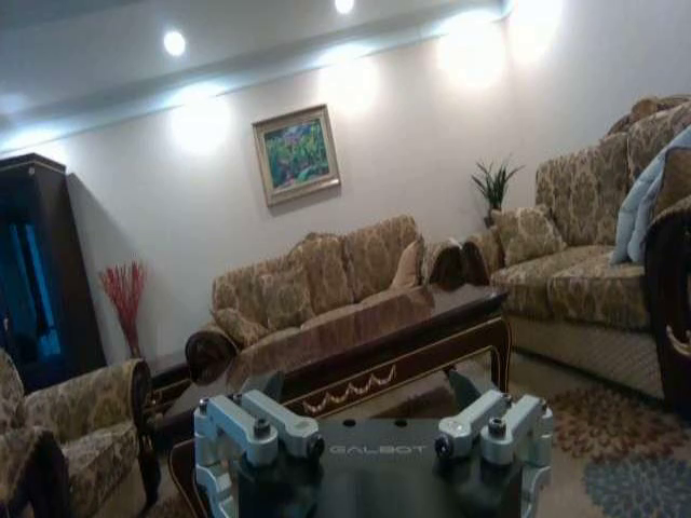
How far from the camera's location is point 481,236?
2650 mm

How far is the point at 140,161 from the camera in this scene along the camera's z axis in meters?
3.487

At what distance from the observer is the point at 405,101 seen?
3.850 meters

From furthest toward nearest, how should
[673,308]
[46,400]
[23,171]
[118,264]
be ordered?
[118,264], [23,171], [46,400], [673,308]

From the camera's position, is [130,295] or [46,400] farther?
[130,295]

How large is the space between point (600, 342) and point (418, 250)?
1571 mm

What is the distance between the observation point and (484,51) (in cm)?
396.5

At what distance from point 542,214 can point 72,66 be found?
4.103 meters

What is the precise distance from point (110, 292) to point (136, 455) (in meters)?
1.762

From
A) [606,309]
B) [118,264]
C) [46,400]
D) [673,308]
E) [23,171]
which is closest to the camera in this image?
[673,308]

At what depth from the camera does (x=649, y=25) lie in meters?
2.534

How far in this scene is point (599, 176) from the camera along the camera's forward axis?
2278mm

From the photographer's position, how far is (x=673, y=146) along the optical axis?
145.9 cm

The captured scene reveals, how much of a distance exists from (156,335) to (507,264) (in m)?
3.253

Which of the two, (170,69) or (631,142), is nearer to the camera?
(631,142)

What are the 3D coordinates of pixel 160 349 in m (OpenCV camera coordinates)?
(-1.870, 0.633, 3.466)

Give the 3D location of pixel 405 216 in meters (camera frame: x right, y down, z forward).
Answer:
(0.588, -0.371, 3.582)

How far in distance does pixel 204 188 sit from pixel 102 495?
7.925 feet

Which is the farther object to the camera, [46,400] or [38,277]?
[38,277]

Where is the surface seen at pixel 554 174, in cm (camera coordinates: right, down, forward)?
(157.7, -51.7, 264.8)

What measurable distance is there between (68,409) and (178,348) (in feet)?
4.769

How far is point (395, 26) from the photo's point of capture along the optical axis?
3796 millimetres

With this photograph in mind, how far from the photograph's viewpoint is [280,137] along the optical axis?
12.086ft
